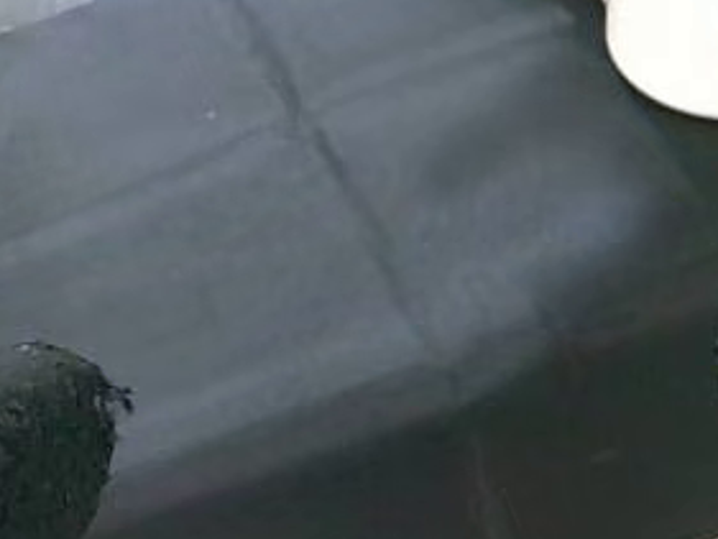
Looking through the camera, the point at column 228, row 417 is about 189 mm away.
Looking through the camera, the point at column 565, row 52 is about 233 mm away.
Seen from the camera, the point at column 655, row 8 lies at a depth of 204 mm.
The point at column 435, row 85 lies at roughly 233 mm from the camera.
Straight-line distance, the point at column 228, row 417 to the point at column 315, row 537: 29 mm.
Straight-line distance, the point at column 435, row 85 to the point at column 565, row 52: 30 mm.
